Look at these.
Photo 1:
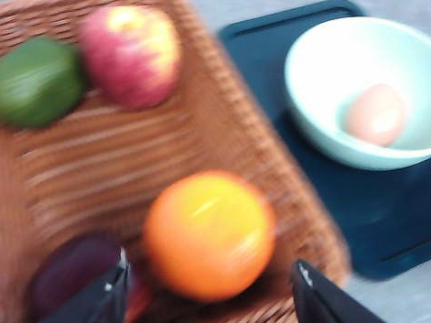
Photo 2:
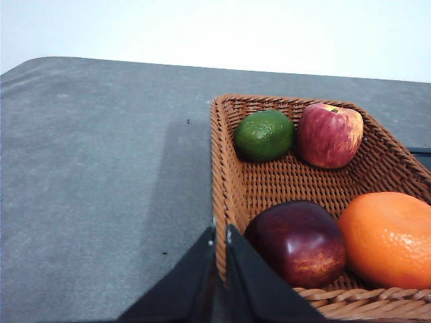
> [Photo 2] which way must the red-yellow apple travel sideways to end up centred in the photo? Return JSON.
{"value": "left"}
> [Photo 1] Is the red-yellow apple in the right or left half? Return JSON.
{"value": "left"}
